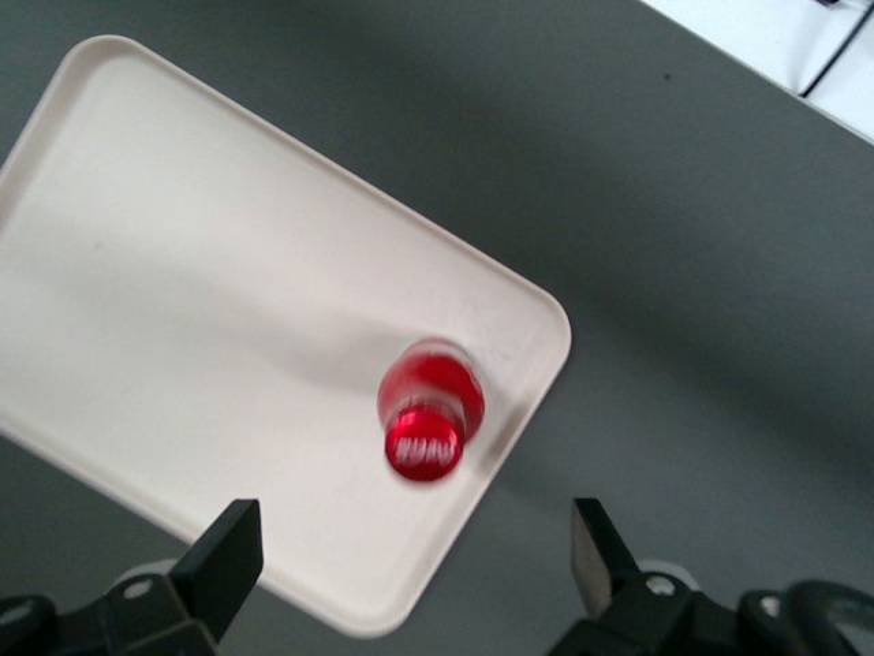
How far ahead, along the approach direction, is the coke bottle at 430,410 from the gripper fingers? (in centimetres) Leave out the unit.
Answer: 5.6
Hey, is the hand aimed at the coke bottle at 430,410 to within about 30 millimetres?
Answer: Yes
